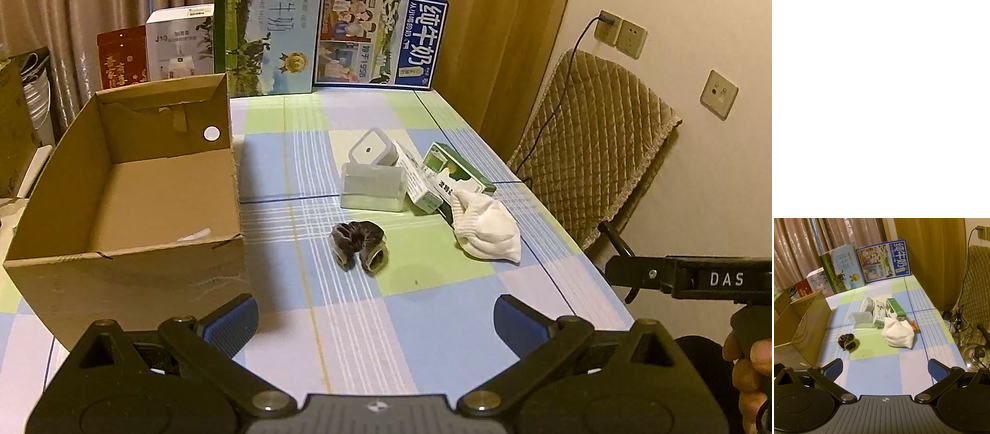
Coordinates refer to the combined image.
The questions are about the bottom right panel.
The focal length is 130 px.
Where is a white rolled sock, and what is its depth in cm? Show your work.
Location: (898, 334)
Edges: (882, 330), (914, 335)
Apparent size = sqrt((914 - 882)^2 + (335 - 330)^2) = 32 px
Physical size ≈ 9.0 cm
Depth = focal length * physical size / apparent size = 130 * 9.0 / 32 = 36.6 cm
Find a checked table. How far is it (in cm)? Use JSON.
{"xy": [878, 374], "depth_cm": 32.0}
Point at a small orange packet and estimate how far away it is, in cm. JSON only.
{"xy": [914, 326], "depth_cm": 39.3}
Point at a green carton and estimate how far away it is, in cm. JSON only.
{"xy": [896, 308], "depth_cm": 41.7}
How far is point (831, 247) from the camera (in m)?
1.262
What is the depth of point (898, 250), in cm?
62.2
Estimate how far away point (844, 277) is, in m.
0.688
